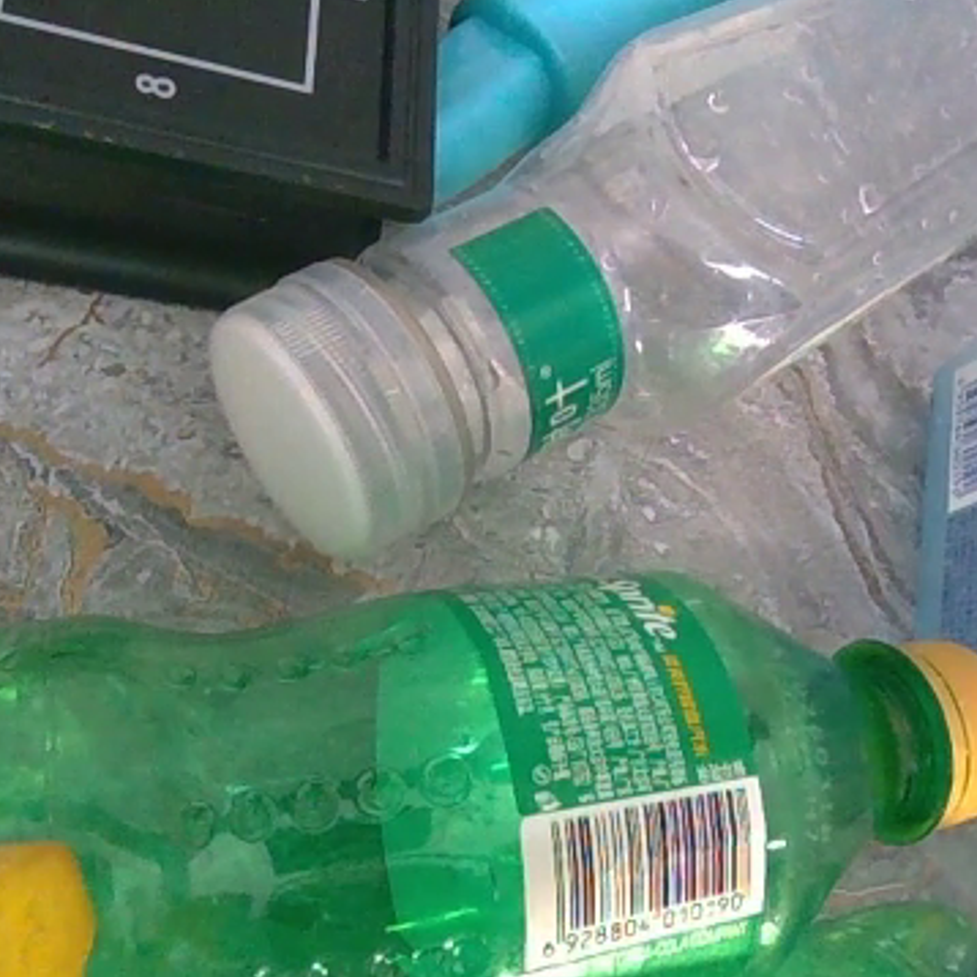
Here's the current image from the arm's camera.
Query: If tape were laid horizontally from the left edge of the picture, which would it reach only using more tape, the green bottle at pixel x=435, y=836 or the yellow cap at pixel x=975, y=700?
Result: The yellow cap.
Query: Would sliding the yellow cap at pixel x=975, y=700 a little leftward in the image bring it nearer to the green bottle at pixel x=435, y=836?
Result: Yes.
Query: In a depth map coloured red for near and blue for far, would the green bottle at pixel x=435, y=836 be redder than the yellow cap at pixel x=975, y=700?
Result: Yes.
